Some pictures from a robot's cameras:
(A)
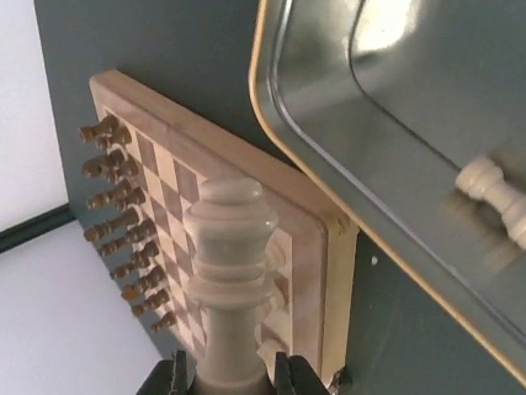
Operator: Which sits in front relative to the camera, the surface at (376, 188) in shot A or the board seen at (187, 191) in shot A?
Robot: The surface at (376, 188) in shot A is in front.
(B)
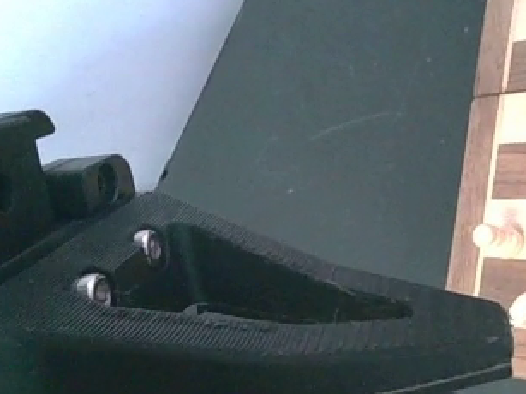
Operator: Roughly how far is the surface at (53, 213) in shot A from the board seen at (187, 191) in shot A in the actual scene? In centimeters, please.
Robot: Just about 69.3 cm.
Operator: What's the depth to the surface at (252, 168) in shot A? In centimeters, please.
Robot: Somewhere near 27.4 cm.
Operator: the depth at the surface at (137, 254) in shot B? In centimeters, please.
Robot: About 11.9 cm.
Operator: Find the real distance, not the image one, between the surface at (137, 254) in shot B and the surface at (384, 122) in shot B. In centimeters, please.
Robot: I'd say 34.4 cm.
